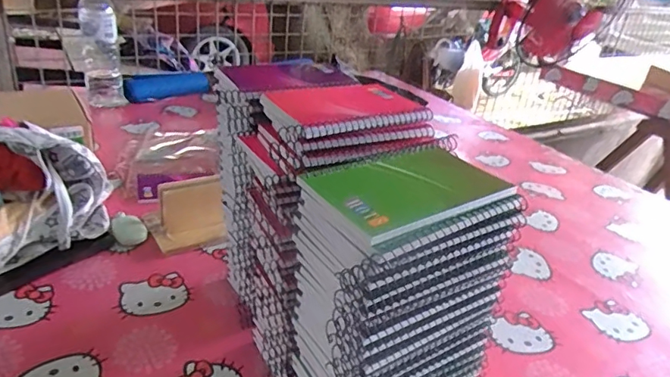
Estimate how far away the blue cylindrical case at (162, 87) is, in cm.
131.9
